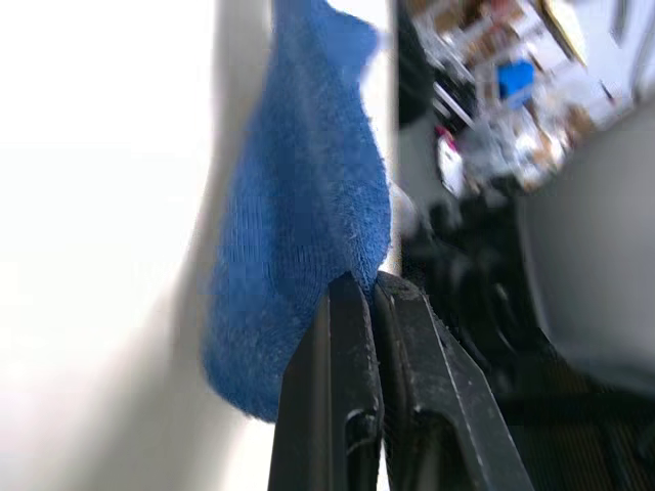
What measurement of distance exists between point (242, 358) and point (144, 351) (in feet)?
0.082

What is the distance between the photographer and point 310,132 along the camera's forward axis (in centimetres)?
11.5

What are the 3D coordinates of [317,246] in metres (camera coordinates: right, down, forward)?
(-0.003, 0.000, 0.104)

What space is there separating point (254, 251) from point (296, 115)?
0.044 metres

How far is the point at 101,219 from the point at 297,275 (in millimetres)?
55

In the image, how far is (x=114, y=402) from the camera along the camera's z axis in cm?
9.5

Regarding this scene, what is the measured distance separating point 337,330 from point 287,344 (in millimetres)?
37

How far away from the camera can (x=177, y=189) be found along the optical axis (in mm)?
127

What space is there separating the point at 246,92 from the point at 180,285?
90 millimetres

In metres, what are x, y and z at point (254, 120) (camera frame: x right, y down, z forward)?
(-0.027, -0.046, 0.148)

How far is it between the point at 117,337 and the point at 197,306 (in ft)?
0.072

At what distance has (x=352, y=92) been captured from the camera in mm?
114

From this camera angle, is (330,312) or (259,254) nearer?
(330,312)

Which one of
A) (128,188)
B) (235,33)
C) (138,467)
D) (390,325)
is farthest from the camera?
(235,33)

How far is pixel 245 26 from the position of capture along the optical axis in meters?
0.179

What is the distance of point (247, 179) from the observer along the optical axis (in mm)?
128

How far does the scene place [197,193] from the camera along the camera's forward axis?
5.14 inches

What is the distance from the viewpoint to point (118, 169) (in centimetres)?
11.7

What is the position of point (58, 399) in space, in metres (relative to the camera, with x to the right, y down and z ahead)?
(-0.060, 0.035, 0.089)

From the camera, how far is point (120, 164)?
0.385 feet

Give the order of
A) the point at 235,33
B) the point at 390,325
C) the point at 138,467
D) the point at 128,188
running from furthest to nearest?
the point at 235,33 > the point at 128,188 > the point at 138,467 > the point at 390,325

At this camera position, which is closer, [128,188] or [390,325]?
[390,325]
